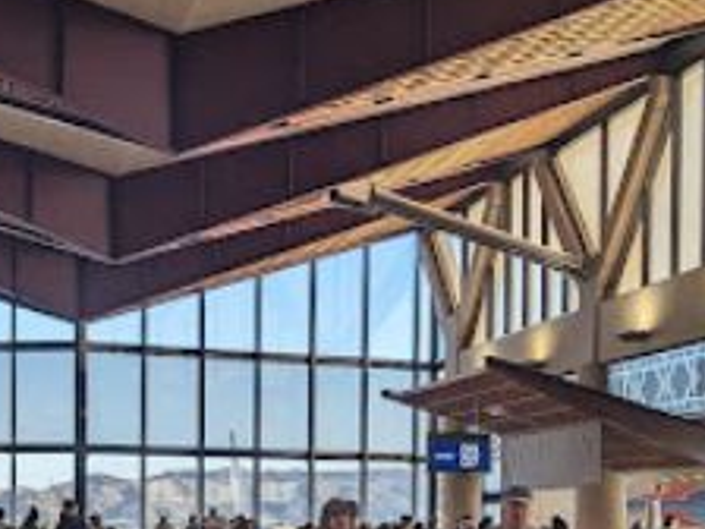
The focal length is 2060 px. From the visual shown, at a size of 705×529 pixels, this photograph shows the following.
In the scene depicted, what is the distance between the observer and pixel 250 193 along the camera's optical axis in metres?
26.2

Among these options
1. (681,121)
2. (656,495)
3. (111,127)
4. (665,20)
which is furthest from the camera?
(656,495)

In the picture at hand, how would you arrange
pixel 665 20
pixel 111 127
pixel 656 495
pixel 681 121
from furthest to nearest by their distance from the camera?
pixel 656 495, pixel 681 121, pixel 665 20, pixel 111 127

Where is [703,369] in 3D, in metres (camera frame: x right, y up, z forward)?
(4.76, -1.45, 28.43)

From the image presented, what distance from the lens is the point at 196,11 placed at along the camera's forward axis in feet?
61.2

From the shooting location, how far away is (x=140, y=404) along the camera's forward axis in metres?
40.6

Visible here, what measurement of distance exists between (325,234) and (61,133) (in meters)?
11.4

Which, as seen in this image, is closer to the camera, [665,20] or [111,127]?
[111,127]

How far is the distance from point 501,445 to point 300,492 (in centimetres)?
1378

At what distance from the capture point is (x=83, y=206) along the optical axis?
88.4ft

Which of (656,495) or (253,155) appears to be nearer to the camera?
(253,155)

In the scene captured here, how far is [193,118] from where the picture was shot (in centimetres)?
1946

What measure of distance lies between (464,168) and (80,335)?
29.8 feet

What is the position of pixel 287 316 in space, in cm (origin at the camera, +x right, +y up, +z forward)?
(-134, -107, 4249)

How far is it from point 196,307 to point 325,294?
316cm

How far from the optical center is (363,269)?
143 feet

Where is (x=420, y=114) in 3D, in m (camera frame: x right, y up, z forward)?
(0.84, 1.88, 26.31)

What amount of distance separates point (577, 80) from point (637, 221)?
4187mm

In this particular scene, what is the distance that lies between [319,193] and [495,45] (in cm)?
729

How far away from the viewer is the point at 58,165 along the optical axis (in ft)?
87.6

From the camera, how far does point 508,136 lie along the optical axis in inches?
1224

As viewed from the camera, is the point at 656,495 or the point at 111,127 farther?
the point at 656,495

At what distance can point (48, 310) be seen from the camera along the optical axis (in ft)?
119
